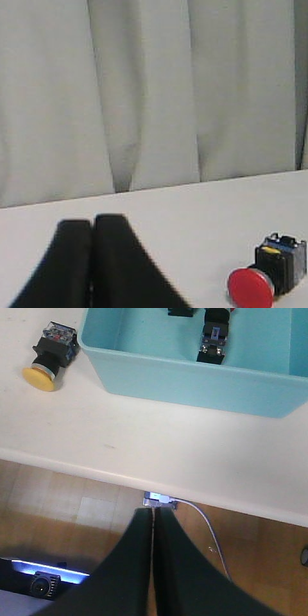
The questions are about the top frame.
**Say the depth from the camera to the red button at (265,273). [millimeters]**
489

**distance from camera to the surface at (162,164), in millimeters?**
684

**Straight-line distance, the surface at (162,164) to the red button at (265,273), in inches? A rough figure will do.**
9

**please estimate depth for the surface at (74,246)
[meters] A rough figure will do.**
0.11

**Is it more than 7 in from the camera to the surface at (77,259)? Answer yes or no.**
No

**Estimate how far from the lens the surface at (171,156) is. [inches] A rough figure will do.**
27

